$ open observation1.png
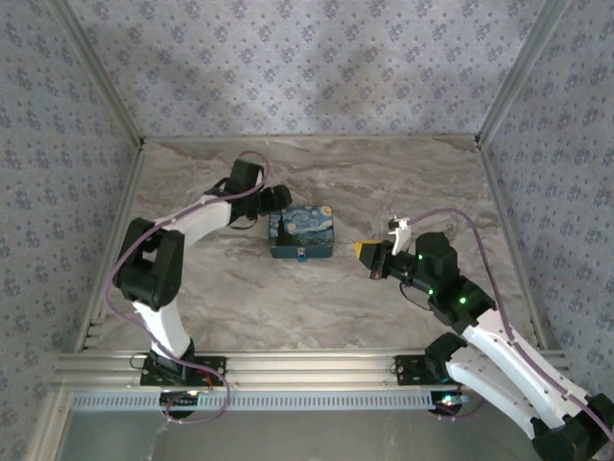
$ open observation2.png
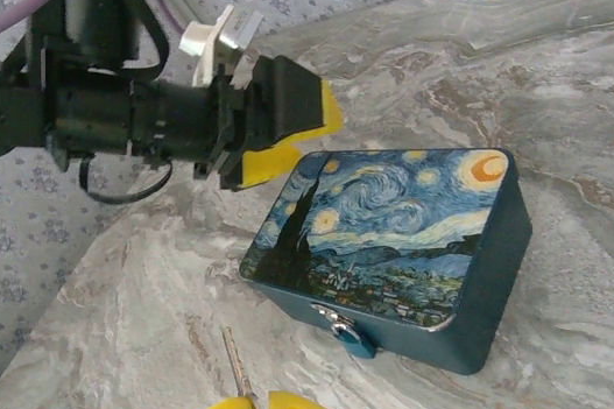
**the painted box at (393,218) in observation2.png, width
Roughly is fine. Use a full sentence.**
To fit around the painted box at (393,218) in observation2.png, the fingers should spread 184 millimeters.

